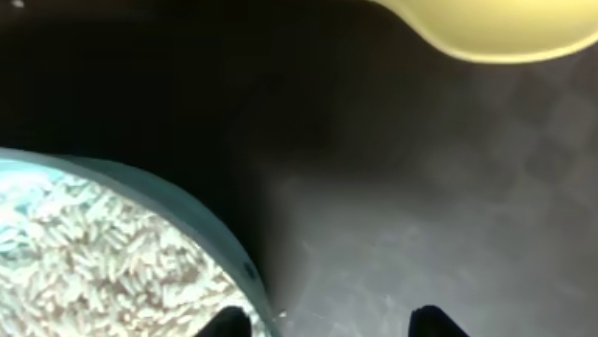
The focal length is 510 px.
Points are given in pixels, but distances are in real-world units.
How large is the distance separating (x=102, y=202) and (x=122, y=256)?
16mm

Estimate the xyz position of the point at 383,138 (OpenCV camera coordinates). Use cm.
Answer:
(2.3, -0.8, 13.4)

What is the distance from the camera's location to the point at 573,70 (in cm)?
12.9

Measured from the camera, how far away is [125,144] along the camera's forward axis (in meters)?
0.135

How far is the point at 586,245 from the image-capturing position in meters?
0.139

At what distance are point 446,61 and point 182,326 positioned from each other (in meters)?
0.097

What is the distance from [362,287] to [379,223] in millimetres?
19

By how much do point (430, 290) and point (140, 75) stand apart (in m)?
0.098

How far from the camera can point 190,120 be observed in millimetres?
133

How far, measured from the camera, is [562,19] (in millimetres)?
117

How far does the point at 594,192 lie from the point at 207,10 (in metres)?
0.115

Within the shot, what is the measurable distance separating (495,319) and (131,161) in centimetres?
11.1

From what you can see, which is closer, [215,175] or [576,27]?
[576,27]

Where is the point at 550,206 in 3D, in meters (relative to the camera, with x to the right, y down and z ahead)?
(0.070, 0.011, 0.137)

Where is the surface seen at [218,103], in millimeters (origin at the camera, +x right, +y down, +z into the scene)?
(-21, -17, 132)

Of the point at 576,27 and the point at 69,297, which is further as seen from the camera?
the point at 69,297

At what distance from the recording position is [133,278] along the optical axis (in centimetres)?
13.5

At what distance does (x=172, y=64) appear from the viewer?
0.130m

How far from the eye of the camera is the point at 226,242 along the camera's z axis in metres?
0.127

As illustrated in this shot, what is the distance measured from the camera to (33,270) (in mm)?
134
